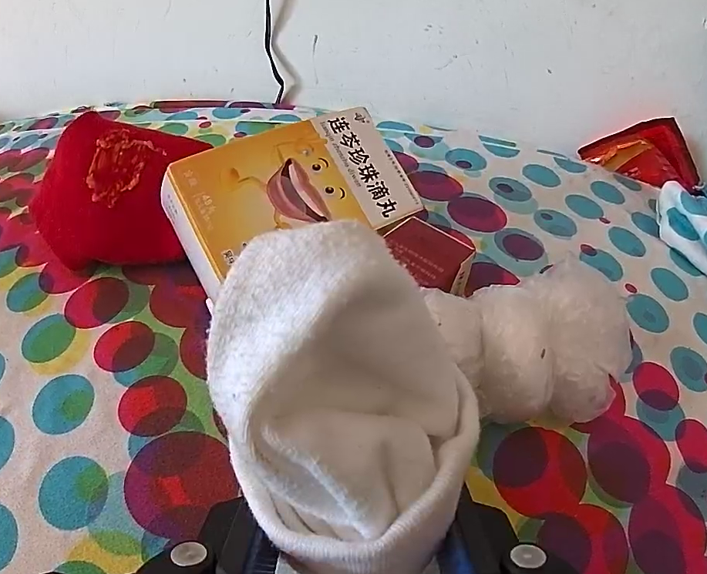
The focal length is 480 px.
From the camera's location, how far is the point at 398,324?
8.0cm

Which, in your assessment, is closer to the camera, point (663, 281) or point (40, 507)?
point (40, 507)

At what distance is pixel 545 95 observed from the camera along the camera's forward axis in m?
0.271

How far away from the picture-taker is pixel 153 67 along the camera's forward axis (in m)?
0.295

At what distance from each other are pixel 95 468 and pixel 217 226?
85 millimetres

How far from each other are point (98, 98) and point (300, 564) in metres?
0.365

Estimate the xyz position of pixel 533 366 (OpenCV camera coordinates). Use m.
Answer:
(0.049, 0.021, 0.122)

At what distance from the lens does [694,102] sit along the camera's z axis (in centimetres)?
24.3

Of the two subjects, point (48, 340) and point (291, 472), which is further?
point (48, 340)

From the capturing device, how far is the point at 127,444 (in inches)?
5.02

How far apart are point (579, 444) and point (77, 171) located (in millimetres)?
209

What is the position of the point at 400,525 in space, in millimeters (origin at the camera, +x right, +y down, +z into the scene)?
(8, 40, 73)

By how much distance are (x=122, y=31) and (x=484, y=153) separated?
26.3 cm

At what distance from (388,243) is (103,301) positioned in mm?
113

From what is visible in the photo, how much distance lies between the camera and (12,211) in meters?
0.217

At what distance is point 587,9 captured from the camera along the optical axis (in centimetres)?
22.7

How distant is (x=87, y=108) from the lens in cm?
31.8

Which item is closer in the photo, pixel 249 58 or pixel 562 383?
pixel 562 383

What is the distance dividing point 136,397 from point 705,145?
14.50 inches

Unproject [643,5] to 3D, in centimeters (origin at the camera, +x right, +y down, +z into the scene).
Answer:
(17.3, -17.9, 21.3)

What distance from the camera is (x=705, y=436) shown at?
138mm

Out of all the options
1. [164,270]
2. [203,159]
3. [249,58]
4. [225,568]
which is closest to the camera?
[225,568]

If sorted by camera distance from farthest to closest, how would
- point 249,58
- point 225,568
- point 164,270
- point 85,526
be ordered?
1. point 249,58
2. point 164,270
3. point 85,526
4. point 225,568
